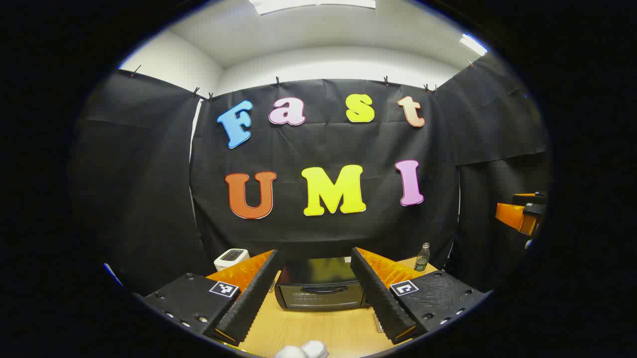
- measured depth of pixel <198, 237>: 72.6 cm
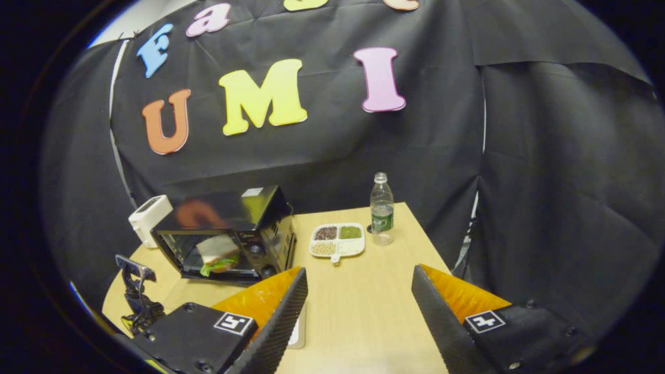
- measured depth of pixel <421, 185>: 82.3 cm
